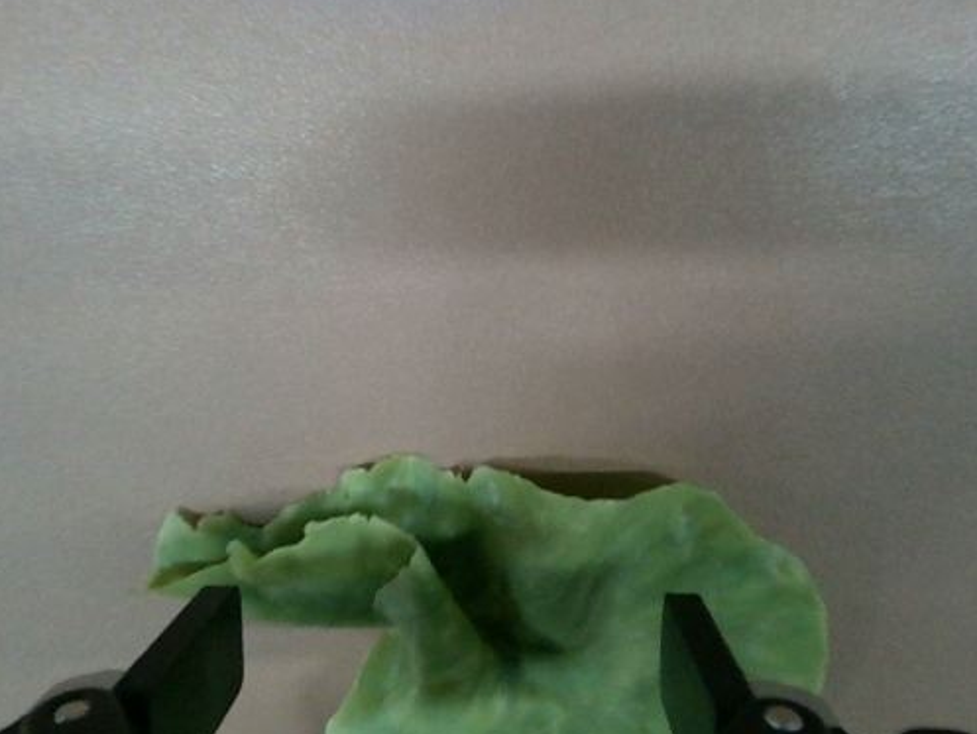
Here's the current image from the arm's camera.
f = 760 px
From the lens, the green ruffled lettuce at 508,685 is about 161 millimeters away.
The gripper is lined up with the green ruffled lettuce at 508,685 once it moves 12 millimeters right and 10 millimeters down.
